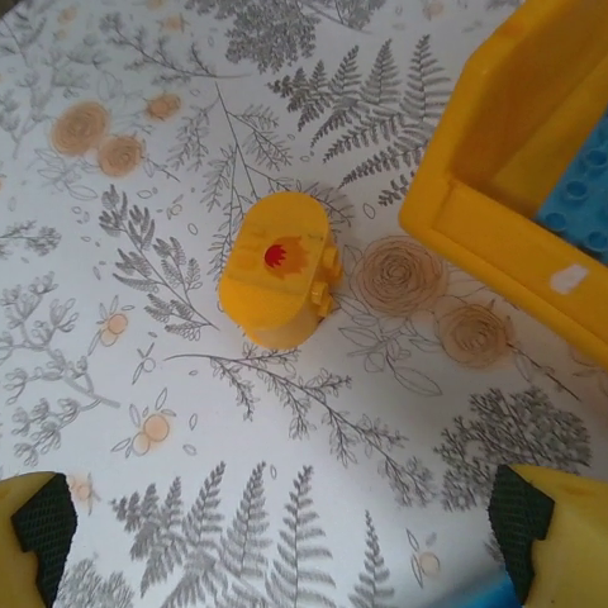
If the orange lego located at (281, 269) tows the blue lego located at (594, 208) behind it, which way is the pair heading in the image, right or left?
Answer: Left.
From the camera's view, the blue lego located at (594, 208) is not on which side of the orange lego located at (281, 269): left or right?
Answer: Left.
